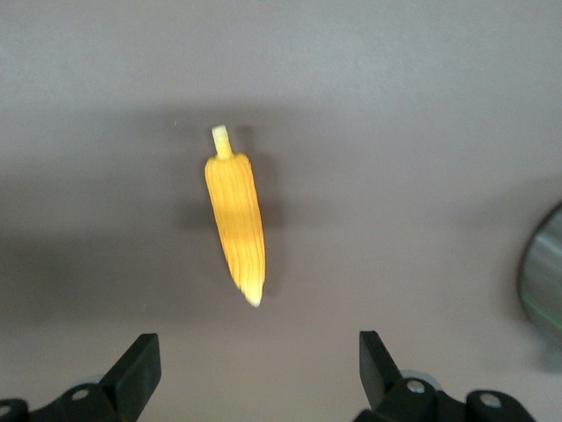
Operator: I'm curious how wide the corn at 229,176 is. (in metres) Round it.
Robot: 0.05
